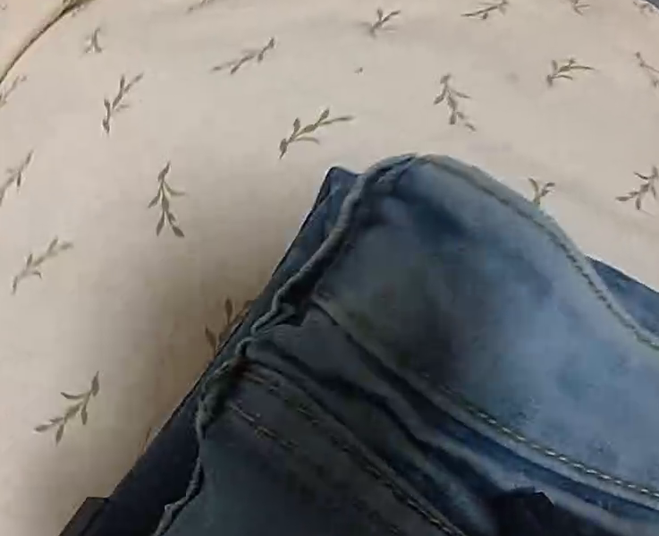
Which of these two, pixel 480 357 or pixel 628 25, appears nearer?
pixel 480 357

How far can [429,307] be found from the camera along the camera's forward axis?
127 millimetres

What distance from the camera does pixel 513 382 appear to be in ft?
0.391

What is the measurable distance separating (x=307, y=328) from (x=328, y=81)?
10.8 centimetres

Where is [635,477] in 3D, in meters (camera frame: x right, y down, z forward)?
(0.074, 0.047, 0.110)

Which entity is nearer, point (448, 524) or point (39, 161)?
point (448, 524)

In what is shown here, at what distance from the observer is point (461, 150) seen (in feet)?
0.604

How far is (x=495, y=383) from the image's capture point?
0.120 metres

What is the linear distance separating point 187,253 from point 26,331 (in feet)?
0.214

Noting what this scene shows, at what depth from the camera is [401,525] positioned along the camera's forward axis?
0.371 ft

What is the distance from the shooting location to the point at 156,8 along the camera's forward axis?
9.06 inches

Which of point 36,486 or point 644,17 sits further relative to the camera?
point 644,17

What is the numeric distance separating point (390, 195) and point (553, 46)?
13.4cm

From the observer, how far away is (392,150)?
185 mm

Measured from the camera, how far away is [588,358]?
0.393 ft

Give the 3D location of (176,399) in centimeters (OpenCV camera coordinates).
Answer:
(-4.6, 3.9, 15.8)

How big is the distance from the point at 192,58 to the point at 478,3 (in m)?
0.126
